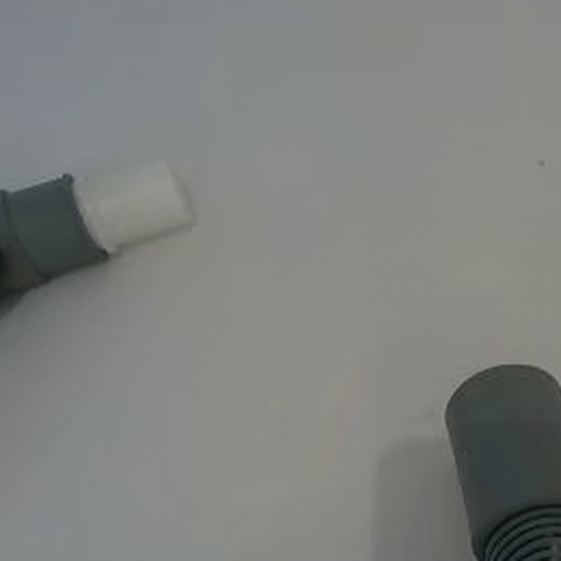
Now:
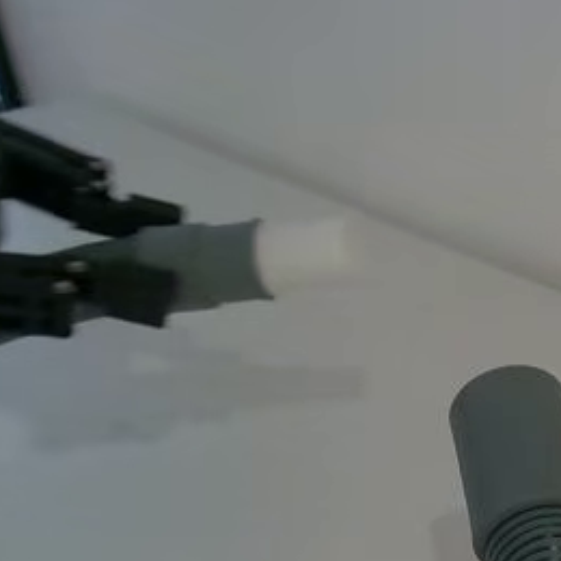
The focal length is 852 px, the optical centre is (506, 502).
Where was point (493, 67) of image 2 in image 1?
out of view
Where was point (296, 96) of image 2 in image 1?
out of view
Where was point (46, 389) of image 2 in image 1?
out of view
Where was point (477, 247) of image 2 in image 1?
out of view
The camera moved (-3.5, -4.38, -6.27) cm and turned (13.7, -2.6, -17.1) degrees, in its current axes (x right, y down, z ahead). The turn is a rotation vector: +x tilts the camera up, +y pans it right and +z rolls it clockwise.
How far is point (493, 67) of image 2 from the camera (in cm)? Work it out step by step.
Same point in image 1: out of view, so can't triangulate
Estimated depth ~ 43.6 cm
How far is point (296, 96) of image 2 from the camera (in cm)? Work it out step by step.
Same point in image 1: out of view, so can't triangulate
Estimated depth ~ 52.8 cm
